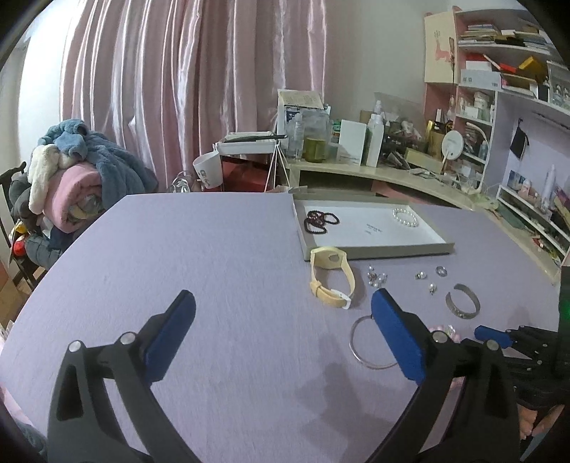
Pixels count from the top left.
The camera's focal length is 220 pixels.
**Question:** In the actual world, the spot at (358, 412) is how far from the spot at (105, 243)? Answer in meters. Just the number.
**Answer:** 0.465

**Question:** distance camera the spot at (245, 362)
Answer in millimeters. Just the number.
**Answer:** 181

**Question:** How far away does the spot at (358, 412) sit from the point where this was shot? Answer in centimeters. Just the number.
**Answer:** 13.5

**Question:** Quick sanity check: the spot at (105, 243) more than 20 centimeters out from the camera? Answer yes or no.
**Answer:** yes

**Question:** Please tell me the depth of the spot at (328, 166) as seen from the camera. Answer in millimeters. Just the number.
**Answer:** 798

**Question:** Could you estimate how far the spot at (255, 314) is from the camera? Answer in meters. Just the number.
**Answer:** 0.231

